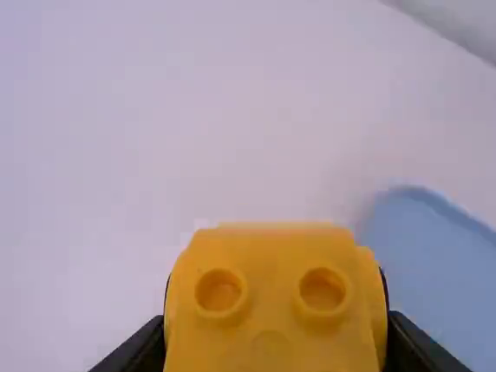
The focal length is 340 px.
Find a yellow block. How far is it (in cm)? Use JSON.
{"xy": [276, 316], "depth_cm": 6.8}
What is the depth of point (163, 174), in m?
0.222
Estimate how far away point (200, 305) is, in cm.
6.9
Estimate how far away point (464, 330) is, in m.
0.221
